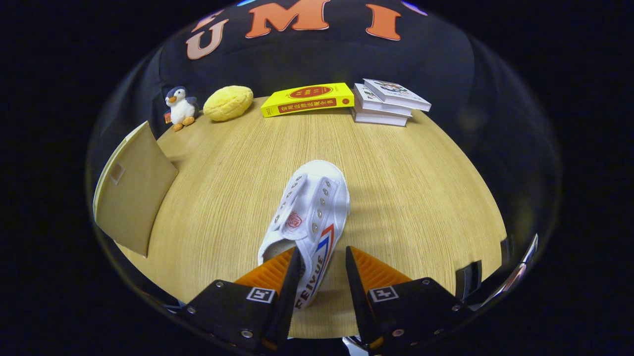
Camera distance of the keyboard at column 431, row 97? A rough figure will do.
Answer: I can't find the keyboard in this picture.
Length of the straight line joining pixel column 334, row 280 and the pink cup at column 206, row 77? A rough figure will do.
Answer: I can't see the pink cup here.
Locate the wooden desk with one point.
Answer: column 421, row 188
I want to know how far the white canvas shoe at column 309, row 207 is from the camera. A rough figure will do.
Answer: roughly 6 inches
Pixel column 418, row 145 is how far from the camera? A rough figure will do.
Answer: roughly 13 inches
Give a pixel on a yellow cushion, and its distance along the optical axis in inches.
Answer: column 228, row 103, 14 inches
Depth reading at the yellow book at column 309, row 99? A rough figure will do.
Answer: roughly 15 inches
